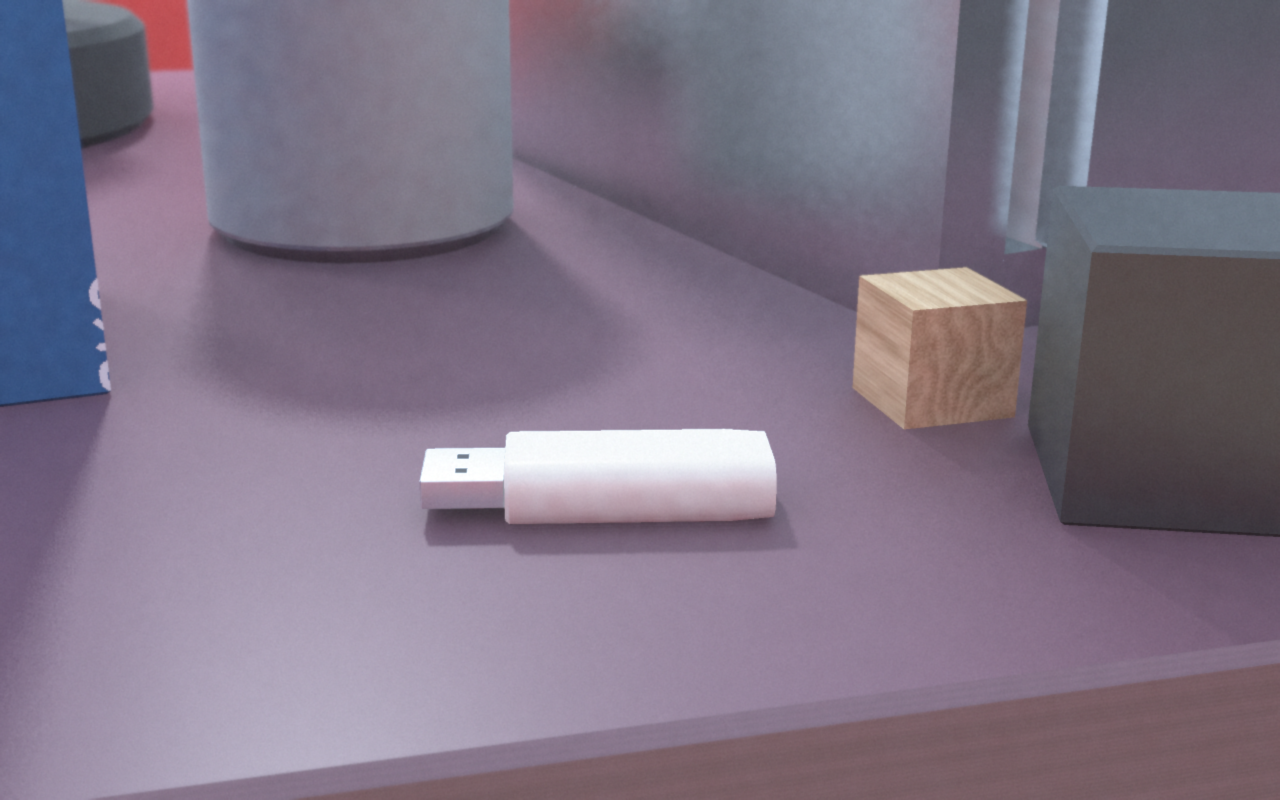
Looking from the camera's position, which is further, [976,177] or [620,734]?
[976,177]

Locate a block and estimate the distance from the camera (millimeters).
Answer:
[938,347], 247 millimeters

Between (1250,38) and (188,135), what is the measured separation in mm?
326

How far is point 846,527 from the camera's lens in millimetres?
215

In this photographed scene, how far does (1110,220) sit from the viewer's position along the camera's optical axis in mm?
215

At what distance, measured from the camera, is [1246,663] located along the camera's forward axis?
18.4cm

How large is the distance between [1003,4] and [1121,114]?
0.101ft

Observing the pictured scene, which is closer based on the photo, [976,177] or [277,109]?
[976,177]

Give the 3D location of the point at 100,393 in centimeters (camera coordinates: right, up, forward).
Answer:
(-9.4, 0.1, 26.2)

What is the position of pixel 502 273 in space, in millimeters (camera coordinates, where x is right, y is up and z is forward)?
(-31, 28, 336)

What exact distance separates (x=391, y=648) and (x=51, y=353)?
10.9 centimetres

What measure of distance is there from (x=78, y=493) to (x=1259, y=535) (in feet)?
0.564

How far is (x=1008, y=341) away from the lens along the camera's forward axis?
251 millimetres

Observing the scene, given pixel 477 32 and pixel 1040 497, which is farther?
pixel 477 32

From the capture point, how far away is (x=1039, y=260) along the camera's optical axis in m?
0.299

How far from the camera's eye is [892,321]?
25.1cm

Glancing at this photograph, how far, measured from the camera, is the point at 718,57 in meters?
0.342

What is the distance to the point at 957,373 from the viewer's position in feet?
0.820
